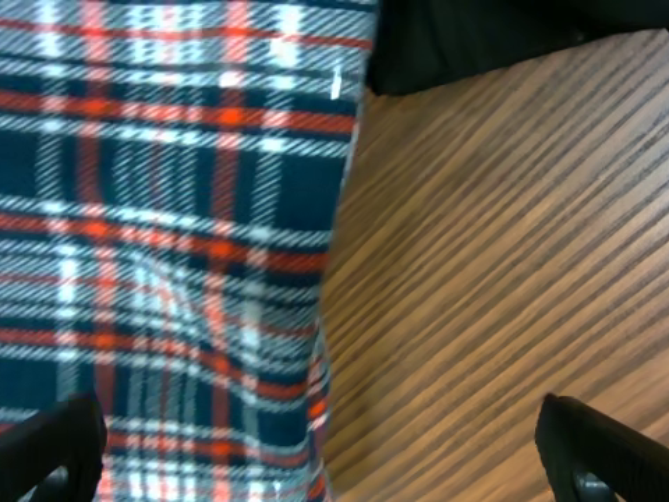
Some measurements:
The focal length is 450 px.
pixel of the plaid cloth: <128, 239>
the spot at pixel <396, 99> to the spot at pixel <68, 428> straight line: 0.133 m
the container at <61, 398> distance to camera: no container visible
